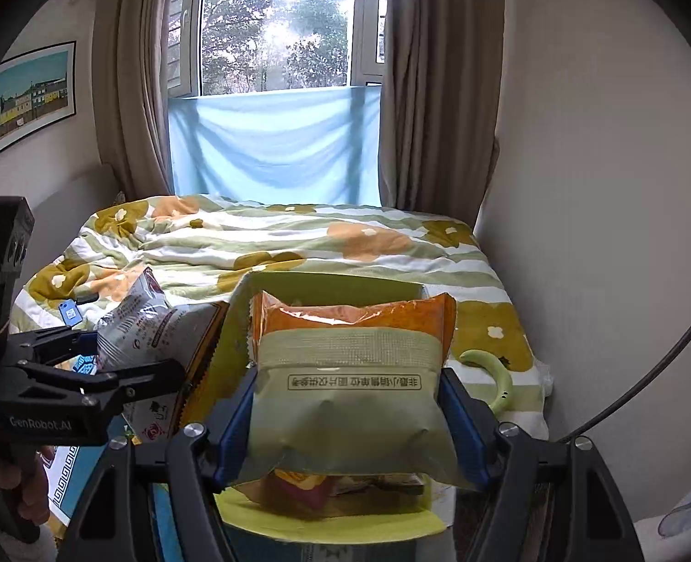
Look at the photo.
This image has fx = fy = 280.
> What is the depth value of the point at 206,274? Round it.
87 centimetres.
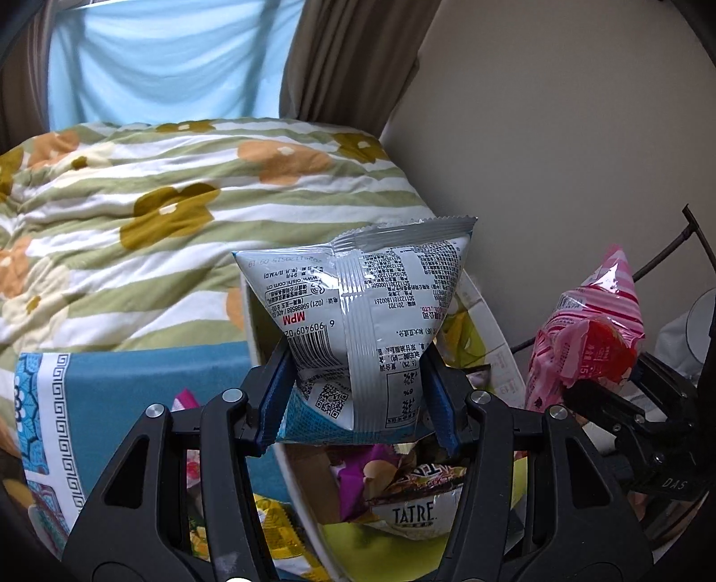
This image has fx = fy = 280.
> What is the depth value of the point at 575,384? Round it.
12 centimetres.
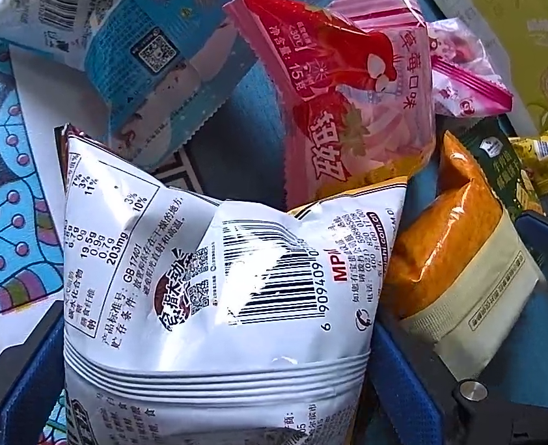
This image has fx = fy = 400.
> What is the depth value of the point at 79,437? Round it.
9 centimetres.
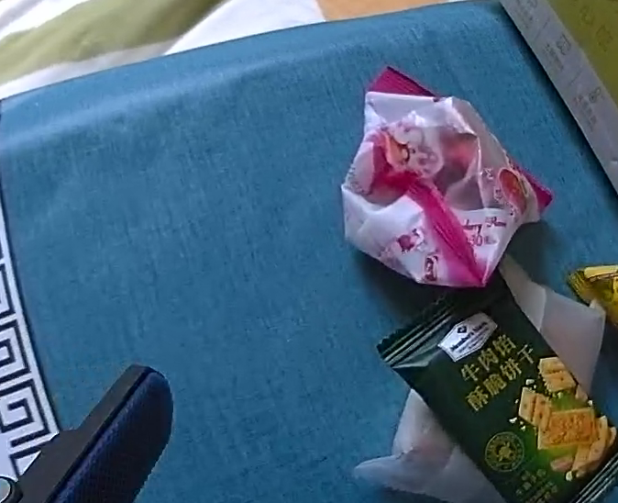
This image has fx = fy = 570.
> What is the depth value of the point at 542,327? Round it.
19 centimetres.
